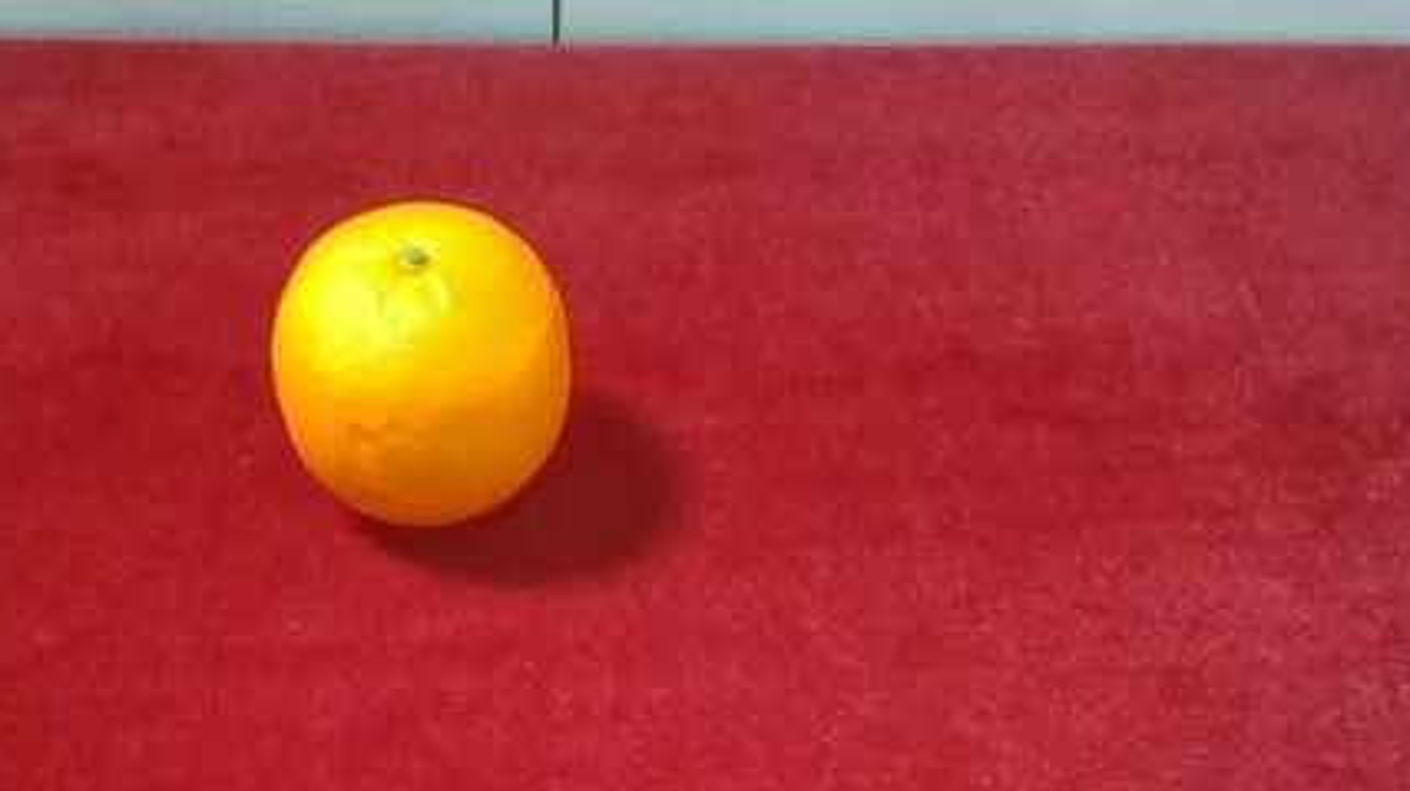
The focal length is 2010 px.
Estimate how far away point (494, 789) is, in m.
0.462
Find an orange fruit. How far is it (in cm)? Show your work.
Location: (418, 325)
Edges: (422, 203), (422, 524)
Span in pixels = 524 - 203 = 321 px
Actual span ~ 7.8 cm
Distance from the camera = focal length * actual span / span in pixels = 2010 * 7.8 / 321 = 48.8 cm
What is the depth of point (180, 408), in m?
0.543
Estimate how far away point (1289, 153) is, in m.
0.625
